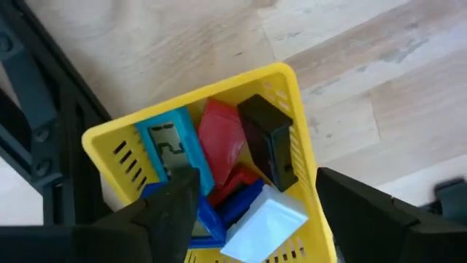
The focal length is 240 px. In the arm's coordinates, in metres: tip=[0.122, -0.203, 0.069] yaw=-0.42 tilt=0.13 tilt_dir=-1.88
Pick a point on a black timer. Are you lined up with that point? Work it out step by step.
Black timer: pixel (266, 139)
Going straight down, the gripper lands at: (251, 137)
Offset right in the image: about 0.007 m
Offset up in the image: about 0.005 m
Image right, in the arm's axes = (cos(yaw), sin(yaw)) = (cos(-0.42), sin(-0.42)) = (0.913, -0.408)
Image up, in the arm's axes = (-sin(yaw), cos(yaw)) = (0.408, 0.913)
Move = offset right * image right + offset up * image up = 0.007 * (0.913, -0.408) + 0.005 * (0.408, 0.913) = (0.008, 0.002) m
Target = tip + move = (0.122, -0.203) + (0.008, 0.002) = (0.130, -0.201) m
Distance to move = sqrt(0.008^2 + 0.002^2) = 0.008 m
Lined up (within 0.02 m)? 0.008 < 0.02, so yes
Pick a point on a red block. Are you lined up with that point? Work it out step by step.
Red block: pixel (219, 142)
Going straight down, the gripper lands at: (251, 137)
Offset right in the image: about -0.020 m
Offset up in the image: about -0.011 m
Image right, in the arm's axes = (cos(yaw), sin(yaw)) = (cos(-0.42), sin(-0.42)) = (0.913, -0.408)
Image up, in the arm's axes = (-sin(yaw), cos(yaw)) = (0.408, 0.913)
Move = offset right * image right + offset up * image up = -0.020 * (0.913, -0.408) + (-0.011) * (0.408, 0.913) = (-0.023, -0.002) m
Target = tip + move = (0.122, -0.203) + (-0.023, -0.002) = (0.099, -0.205) m
Distance to move = sqrt((-0.023)^2 + (-0.002)^2) = 0.023 m
Lined up (within 0.02 m)? 0.023 >= 0.02, so no
